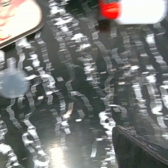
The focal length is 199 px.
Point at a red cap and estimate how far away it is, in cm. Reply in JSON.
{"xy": [111, 10], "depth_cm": 44.7}
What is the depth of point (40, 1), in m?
0.46
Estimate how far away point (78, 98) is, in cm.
41.9
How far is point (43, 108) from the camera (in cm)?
40.0
